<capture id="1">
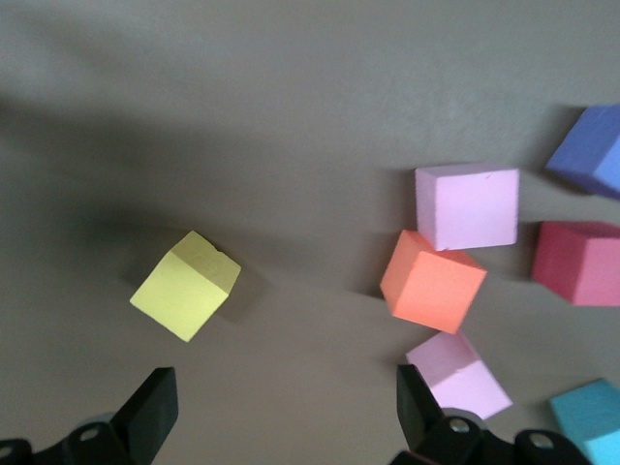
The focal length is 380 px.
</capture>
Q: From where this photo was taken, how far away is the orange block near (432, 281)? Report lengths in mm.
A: The orange block near (432, 281) sits about 305 millimeters away.
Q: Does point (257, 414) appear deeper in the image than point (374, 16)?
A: Yes.
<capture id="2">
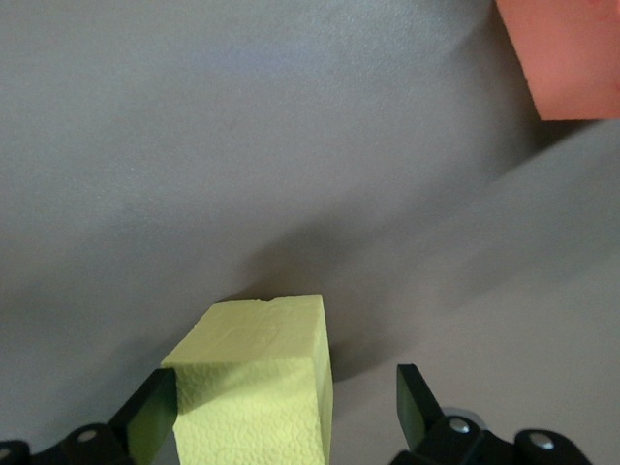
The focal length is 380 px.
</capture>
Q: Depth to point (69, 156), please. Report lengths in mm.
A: Maybe 176 millimeters.
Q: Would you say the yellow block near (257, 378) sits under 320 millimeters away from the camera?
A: Yes.
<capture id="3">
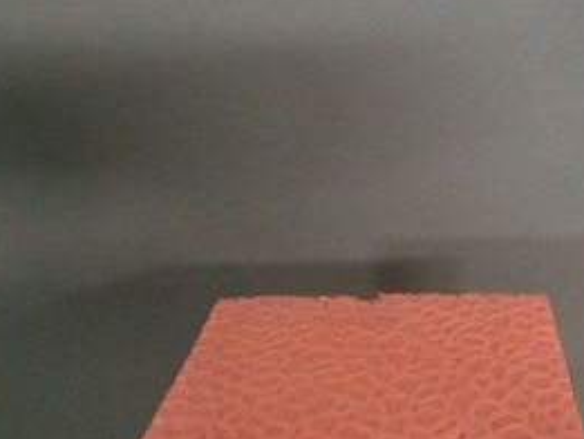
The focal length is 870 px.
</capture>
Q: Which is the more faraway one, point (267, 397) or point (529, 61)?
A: Point (529, 61) is more distant.
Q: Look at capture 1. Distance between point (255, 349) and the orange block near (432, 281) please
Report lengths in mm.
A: 195 millimeters or so.
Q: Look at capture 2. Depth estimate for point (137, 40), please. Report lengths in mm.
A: The camera is 165 millimeters from point (137, 40).
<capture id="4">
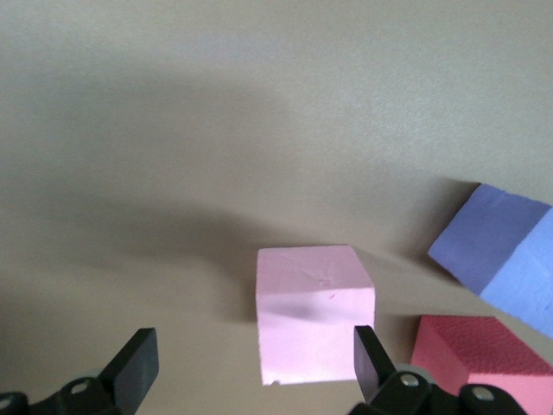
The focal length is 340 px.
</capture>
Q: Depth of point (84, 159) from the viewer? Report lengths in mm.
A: Looks like 206 millimeters.
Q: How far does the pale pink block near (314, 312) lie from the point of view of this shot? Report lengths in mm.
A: About 177 millimeters from the camera.
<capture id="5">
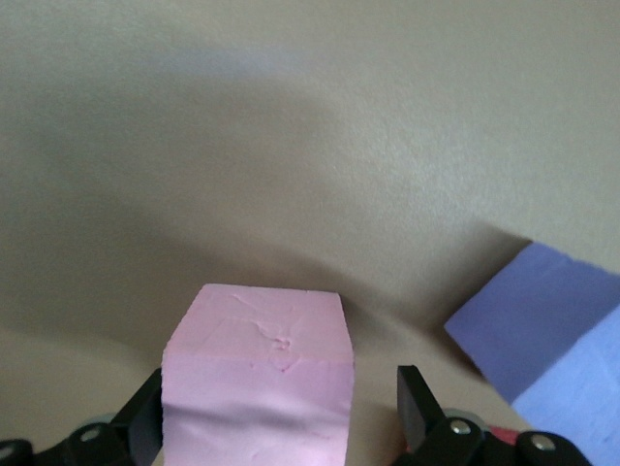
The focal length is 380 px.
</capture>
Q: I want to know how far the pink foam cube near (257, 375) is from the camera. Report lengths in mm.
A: That's 120 millimeters.
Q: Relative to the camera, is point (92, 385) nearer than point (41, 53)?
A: No.
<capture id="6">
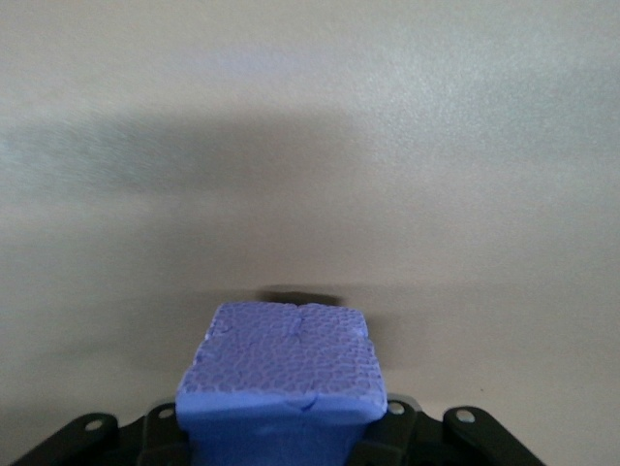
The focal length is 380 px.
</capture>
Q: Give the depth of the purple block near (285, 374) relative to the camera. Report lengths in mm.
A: About 107 millimeters.
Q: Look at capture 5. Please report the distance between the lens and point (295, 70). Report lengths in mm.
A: 153 millimeters from the camera.
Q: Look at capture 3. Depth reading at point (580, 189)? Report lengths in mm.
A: It's 189 millimeters away.
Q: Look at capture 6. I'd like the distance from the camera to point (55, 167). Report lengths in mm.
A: I'd estimate 157 millimeters.
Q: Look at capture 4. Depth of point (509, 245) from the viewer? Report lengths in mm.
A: Somewhere near 177 millimeters.
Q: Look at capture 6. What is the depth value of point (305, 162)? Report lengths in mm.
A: About 155 millimeters.
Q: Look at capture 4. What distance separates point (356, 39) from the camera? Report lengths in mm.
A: Its depth is about 193 millimeters.
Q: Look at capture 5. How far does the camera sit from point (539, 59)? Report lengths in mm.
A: Looks like 157 millimeters.
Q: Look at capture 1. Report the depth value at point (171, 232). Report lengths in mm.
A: Approximately 352 millimeters.
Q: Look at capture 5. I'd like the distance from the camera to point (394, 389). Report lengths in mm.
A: Roughly 194 millimeters from the viewpoint.
